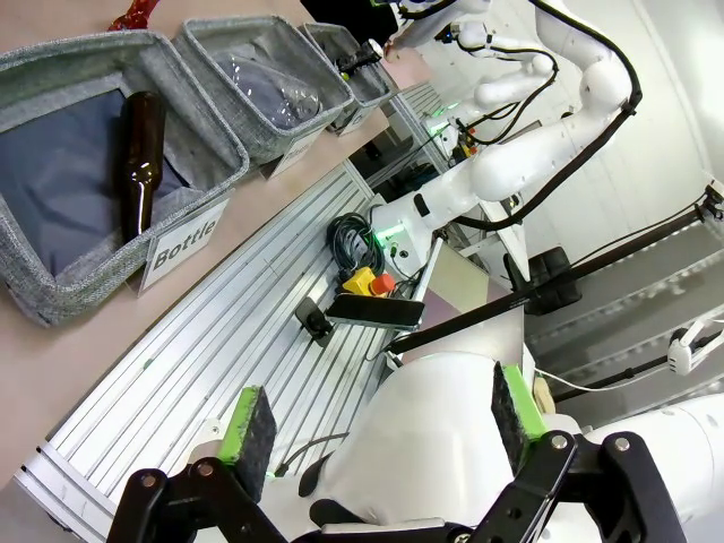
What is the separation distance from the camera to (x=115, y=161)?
37.3 cm

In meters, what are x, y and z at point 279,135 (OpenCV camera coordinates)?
(-0.098, -0.171, 0.464)

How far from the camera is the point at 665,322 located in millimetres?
2559

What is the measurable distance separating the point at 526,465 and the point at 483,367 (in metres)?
0.186

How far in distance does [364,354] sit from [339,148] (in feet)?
1.388

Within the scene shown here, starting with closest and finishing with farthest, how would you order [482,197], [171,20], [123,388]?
[123,388], [171,20], [482,197]

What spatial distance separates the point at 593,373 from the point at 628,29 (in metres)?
2.755

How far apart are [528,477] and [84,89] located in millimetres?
515

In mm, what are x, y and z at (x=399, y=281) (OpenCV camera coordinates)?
(93, 7, 1012)

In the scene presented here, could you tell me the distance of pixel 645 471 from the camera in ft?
0.242

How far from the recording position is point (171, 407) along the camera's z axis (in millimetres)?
468

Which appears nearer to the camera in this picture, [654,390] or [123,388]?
[123,388]

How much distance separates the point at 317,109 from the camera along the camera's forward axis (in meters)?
0.681

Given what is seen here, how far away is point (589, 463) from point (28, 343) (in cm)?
36.9

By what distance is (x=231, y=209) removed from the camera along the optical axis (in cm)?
50.5

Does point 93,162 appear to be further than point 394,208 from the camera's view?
No

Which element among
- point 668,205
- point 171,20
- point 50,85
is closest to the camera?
point 50,85

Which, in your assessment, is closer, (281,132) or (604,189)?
(281,132)

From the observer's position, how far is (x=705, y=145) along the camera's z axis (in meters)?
2.524

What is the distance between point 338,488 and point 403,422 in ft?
0.253

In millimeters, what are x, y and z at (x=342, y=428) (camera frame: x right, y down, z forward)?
(-35, 266, 694)

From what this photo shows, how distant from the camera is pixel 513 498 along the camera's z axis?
0.075m

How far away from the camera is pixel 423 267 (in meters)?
1.115
